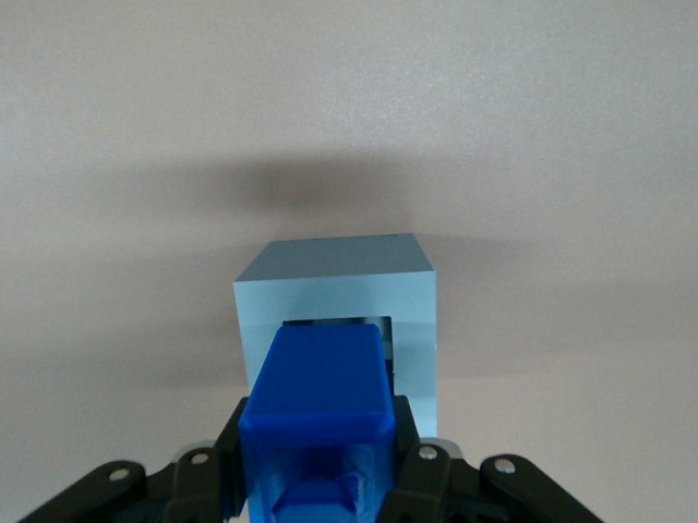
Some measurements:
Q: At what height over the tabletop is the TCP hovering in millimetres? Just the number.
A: 121
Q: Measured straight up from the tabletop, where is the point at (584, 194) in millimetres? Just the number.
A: 0
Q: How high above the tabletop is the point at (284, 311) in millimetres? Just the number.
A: 81
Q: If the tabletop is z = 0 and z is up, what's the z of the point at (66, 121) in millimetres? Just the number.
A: 0
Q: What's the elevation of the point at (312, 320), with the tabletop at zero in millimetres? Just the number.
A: 77
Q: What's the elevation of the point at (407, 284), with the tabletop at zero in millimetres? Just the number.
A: 80
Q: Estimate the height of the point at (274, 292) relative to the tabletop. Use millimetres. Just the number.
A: 81
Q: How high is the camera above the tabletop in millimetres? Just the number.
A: 257
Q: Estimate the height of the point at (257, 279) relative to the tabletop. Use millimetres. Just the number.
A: 79
